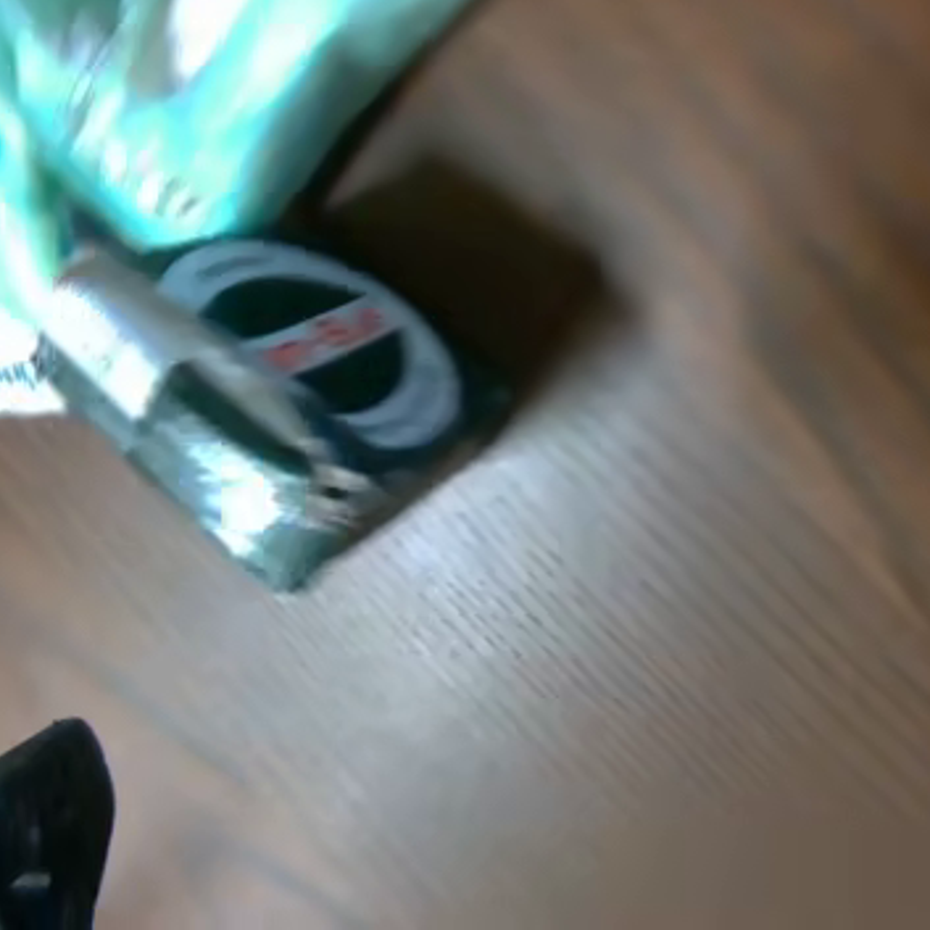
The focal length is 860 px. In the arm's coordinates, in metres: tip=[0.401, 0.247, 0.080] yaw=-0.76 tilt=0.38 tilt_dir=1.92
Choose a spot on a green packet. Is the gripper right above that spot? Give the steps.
Green packet: at (248, 364)
Spot straight below the gripper: (656, 516)
Gap right in the image ≈ -0.054 m
Gap up in the image ≈ 0.037 m
Image right, in the arm's axes = (cos(yaw), sin(yaw)) = (cos(-0.76), sin(-0.76)) = (0.725, -0.689)
Image up, in the arm's axes = (-sin(yaw), cos(yaw)) = (0.689, 0.725)
Move = gap right × image right + gap up × image up = -0.054 × (0.725, -0.689) + 0.037 × (0.689, 0.725) = (-0.014, 0.064) m
Goal = tip + move = (0.401, 0.247) + (-0.014, 0.064) = (0.387, 0.311) m
Length of the move = √((-0.014)² + 0.064²) = 0.066 m
Lined up (within 0.02 m)? 0.066 ≥ 0.02, so no
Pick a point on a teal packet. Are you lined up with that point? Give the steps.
Teal packet: at (185, 88)
Spot straight below the gripper: (656, 516)
Gap right in the image ≈ -0.075 m
Gap up in the image ≈ 0.080 m
Image right, in the arm's axes = (cos(yaw), sin(yaw)) = (cos(-0.76), sin(-0.76)) = (0.725, -0.689)
Image up, in the arm's axes = (-sin(yaw), cos(yaw)) = (0.689, 0.725)
Move = gap right × image right + gap up × image up = -0.075 × (0.725, -0.689) + 0.080 × (0.689, 0.725) = (0.001, 0.110) m
Goal = tip + move = (0.401, 0.247) + (0.001, 0.110) = (0.402, 0.357) m
Length of the move = √(0.001² + 0.110²) = 0.110 m
Lined up (within 0.02 m)? 0.110 ≥ 0.02, so no
